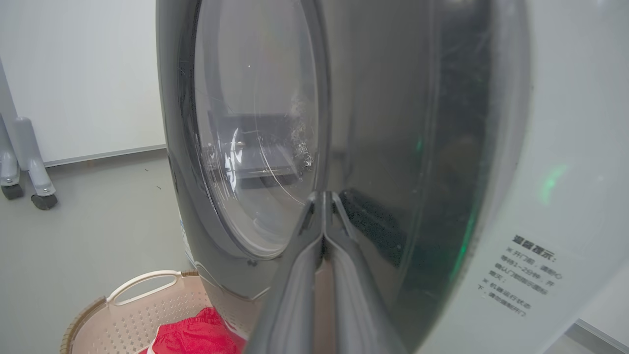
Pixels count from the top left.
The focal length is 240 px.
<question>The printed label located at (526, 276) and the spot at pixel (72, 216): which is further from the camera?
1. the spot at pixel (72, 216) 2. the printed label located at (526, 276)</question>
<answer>1.</answer>
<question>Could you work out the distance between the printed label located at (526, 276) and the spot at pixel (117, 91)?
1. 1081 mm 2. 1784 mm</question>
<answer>1.</answer>
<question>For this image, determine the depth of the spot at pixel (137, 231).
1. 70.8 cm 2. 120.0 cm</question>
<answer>1.</answer>
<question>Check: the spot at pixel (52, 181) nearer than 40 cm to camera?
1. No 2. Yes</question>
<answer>1.</answer>
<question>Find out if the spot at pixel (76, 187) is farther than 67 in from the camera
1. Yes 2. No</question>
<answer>2.</answer>
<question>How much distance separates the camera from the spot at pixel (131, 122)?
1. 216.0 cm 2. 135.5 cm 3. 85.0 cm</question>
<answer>3.</answer>
